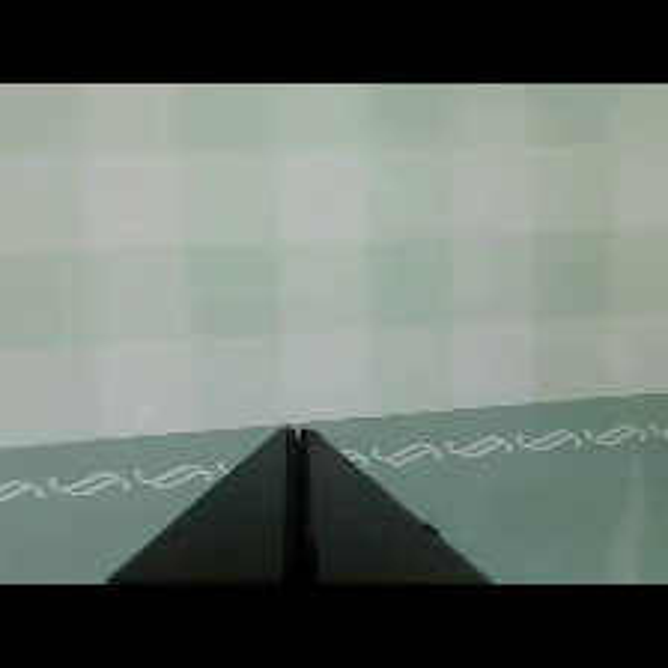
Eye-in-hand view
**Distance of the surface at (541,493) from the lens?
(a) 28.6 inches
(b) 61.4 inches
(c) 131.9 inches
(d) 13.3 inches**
(d) 13.3 inches

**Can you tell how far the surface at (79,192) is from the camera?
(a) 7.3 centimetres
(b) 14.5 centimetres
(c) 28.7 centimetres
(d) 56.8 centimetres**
(c) 28.7 centimetres

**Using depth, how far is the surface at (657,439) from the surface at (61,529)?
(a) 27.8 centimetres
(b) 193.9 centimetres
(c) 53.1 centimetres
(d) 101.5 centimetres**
(a) 27.8 centimetres

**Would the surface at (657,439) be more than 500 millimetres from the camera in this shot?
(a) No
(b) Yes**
(a) No

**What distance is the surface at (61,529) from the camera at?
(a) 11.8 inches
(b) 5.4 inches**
(a) 11.8 inches

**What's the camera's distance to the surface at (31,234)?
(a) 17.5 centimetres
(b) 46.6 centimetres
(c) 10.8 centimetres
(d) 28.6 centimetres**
(d) 28.6 centimetres

